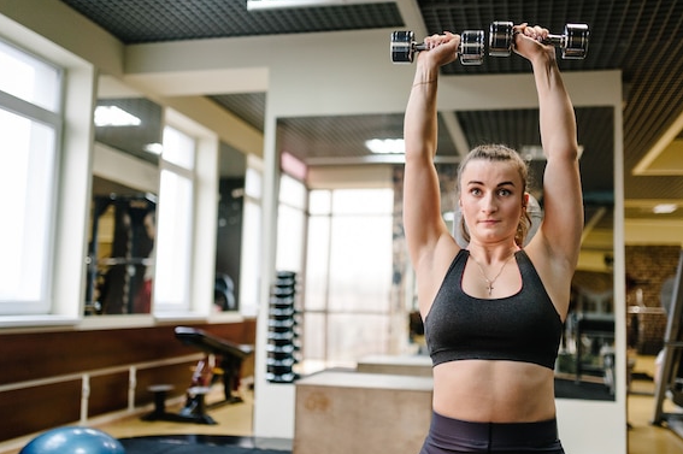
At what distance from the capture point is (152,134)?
6003 millimetres

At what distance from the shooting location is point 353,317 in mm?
7547

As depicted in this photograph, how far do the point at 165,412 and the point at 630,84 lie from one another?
4.32 m

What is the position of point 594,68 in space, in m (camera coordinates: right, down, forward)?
(1.71, -1.08, 4.95)

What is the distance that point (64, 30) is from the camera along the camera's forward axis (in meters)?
4.84

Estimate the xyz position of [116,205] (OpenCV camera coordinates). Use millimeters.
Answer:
(-1680, -162, 5506)

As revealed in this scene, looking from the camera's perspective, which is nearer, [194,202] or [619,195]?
[619,195]

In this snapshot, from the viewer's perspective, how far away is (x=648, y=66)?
16.6 ft

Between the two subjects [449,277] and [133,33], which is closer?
[449,277]

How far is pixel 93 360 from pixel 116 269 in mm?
702

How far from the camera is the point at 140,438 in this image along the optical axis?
193 inches

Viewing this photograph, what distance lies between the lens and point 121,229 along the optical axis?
558 cm

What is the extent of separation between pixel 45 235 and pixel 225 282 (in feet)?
8.43

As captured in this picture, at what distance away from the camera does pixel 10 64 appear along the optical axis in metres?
4.68

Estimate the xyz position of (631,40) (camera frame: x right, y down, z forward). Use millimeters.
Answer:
(1813, -1166, 4554)

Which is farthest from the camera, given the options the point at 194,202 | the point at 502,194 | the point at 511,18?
the point at 194,202

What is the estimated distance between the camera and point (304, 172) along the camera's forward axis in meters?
5.65

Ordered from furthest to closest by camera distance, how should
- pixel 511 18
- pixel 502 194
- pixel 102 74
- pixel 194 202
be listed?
pixel 194 202 → pixel 102 74 → pixel 511 18 → pixel 502 194

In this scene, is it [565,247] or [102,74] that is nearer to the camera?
[565,247]

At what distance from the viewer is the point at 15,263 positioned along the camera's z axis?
15.9ft

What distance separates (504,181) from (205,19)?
13.7 feet

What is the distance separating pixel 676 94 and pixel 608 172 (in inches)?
58.1

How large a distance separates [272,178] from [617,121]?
241 cm
